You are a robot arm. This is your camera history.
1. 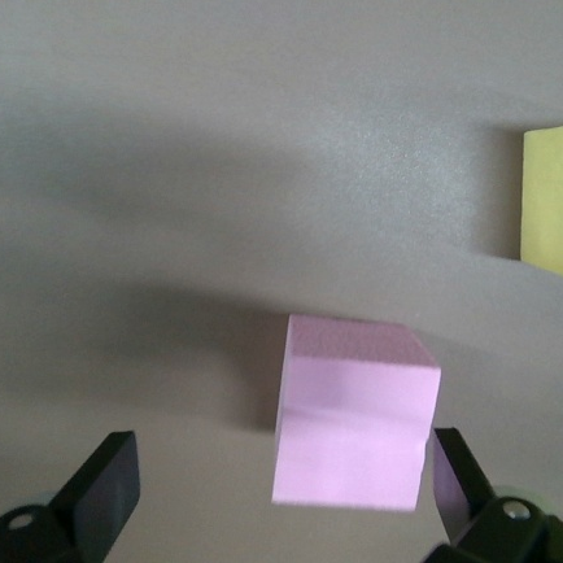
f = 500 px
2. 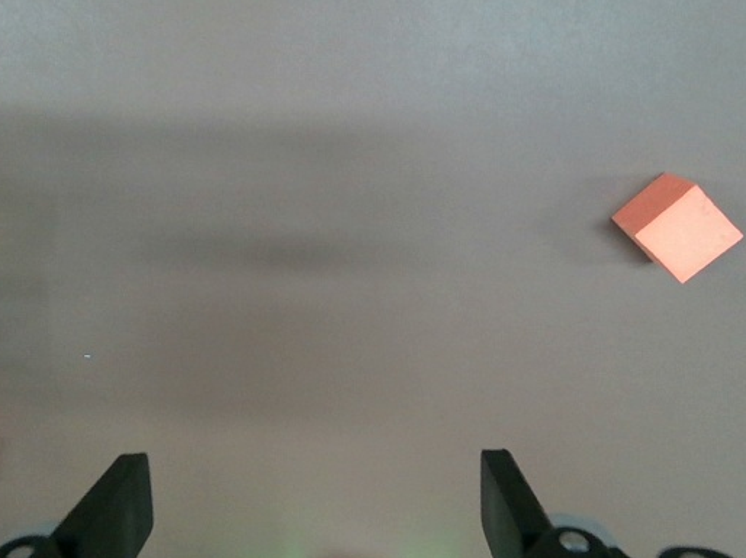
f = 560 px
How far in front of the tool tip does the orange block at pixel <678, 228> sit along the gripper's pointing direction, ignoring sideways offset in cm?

About 29.6 cm.

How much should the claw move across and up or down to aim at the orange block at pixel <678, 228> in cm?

27.8 cm to the right, then 4.7 cm up.

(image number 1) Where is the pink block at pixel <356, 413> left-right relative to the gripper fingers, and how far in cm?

2.5 cm to the right.

